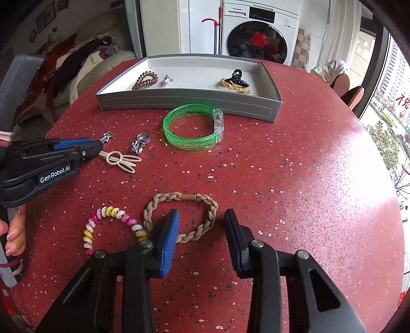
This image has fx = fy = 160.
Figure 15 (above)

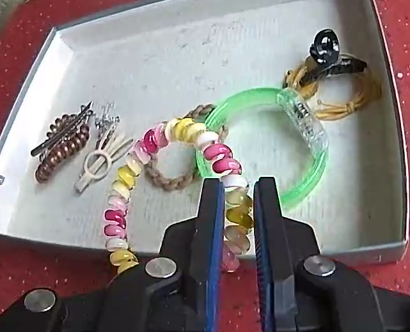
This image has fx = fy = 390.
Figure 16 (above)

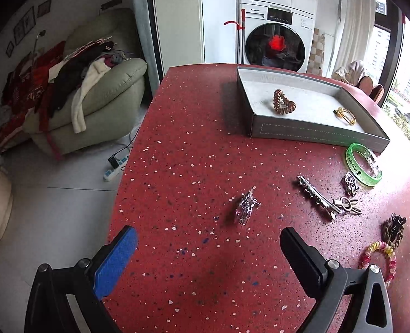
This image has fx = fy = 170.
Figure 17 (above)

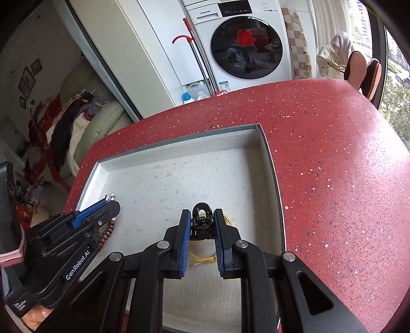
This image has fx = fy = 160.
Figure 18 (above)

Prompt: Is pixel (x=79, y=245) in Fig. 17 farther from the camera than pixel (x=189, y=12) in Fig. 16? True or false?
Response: True

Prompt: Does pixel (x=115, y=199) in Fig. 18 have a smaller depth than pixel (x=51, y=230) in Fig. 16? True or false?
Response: True

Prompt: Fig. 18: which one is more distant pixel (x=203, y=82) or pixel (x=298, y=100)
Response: Pixel (x=203, y=82)

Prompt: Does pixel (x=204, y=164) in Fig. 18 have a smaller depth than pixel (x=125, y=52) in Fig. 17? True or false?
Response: True

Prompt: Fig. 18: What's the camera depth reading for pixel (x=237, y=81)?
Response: 0.986 m

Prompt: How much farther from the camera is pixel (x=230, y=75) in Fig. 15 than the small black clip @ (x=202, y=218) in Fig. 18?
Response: 0.169 m

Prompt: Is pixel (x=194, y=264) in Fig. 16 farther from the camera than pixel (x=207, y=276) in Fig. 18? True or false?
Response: False

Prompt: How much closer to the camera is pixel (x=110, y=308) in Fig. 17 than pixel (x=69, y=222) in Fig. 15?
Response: 0.029 m

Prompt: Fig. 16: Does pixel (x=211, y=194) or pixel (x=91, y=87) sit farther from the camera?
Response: Pixel (x=91, y=87)

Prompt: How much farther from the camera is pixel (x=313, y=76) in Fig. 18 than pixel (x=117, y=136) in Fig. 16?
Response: 0.541 m

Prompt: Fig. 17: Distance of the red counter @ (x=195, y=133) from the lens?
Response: 0.229 m

